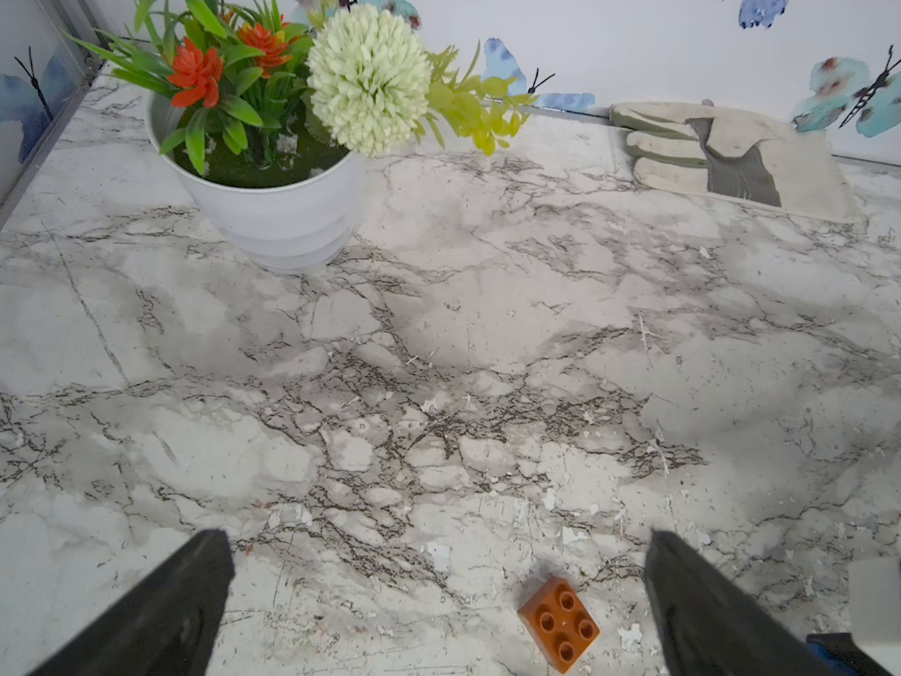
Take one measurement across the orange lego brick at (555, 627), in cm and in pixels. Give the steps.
Actual size ≈ 3.3 cm
Edge pixels: (535, 641), (584, 608)
Apparent size = √((584 - 535)² + (641 - 608)²) = 59 px
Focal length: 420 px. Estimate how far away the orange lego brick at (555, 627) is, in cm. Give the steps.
Distance = focal length · actual size / apparent size = 420 · 3.3 / 59 = 23.5 cm
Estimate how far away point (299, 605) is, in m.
0.248
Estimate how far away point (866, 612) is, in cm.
13.8
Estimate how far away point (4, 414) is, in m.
0.271
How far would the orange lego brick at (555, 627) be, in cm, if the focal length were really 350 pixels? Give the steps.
Distance = focal length · actual size / apparent size = 350 · 3.3 / 59 = 19.6 cm
